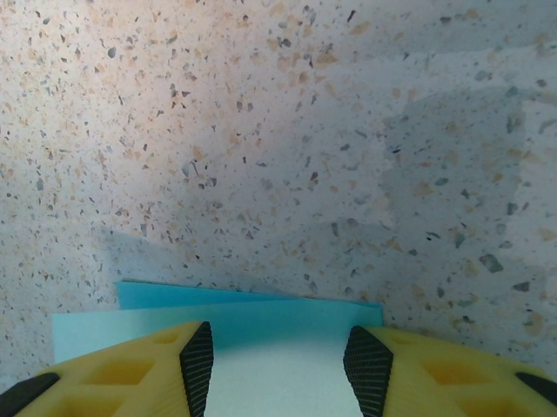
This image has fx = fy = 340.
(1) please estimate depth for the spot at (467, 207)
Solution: 7.5 cm
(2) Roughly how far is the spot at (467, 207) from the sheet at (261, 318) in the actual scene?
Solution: 6.4 cm
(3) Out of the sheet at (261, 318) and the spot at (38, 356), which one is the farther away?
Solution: the spot at (38, 356)
